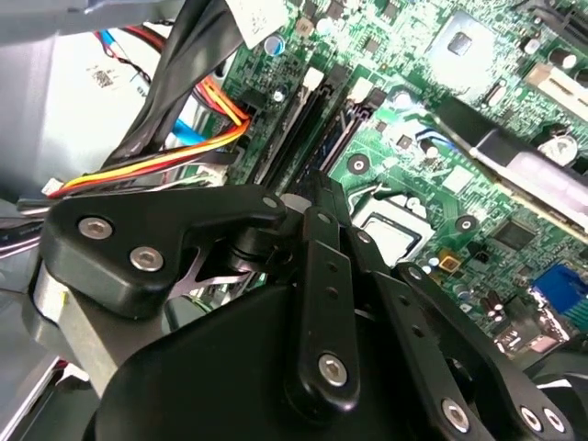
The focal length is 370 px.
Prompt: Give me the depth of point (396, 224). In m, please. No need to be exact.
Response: 0.21m

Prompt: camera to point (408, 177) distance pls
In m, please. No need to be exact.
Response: 0.20m

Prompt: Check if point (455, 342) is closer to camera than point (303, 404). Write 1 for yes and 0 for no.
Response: 0

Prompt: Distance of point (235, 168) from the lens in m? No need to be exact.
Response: 0.20m

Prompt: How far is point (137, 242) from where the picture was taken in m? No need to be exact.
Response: 0.08m

